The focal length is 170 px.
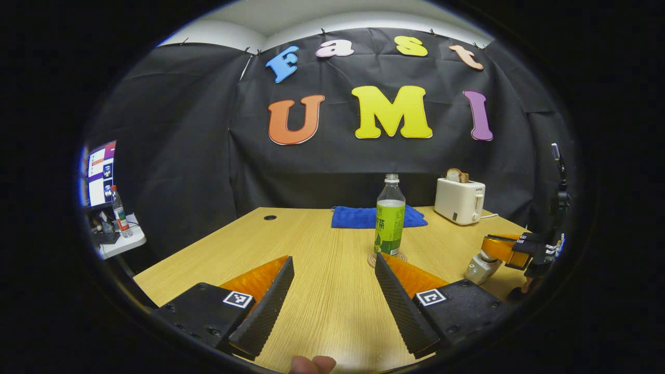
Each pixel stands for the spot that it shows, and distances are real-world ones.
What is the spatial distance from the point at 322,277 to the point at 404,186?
0.522 meters

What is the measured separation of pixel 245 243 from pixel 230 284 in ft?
1.168

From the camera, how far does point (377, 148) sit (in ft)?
2.064

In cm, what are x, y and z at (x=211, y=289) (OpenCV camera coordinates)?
(-7.2, 6.7, 6.1)

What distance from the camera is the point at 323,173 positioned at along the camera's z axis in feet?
2.234

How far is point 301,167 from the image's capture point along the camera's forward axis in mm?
694

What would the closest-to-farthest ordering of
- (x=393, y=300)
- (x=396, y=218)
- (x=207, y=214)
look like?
(x=393, y=300), (x=396, y=218), (x=207, y=214)

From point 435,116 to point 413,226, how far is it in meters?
0.538

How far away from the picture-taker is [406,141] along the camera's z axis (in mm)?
600

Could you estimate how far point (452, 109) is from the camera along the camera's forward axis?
519mm

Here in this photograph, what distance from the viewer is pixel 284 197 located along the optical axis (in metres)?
0.735

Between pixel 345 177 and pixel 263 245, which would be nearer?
pixel 263 245

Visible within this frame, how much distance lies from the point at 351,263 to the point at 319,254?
79mm

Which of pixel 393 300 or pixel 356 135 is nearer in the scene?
pixel 393 300

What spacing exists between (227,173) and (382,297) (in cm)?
84.6

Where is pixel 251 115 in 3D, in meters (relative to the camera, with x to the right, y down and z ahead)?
(-0.417, -0.443, 0.707)

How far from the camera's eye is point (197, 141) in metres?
0.543

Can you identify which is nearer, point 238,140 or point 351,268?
point 351,268

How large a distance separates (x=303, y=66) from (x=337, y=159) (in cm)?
65.5

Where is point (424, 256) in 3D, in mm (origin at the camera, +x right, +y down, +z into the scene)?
(206, 167, 303)

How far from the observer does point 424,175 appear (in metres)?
0.606

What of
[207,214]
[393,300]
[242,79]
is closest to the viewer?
[393,300]

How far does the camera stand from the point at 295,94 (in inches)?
26.54
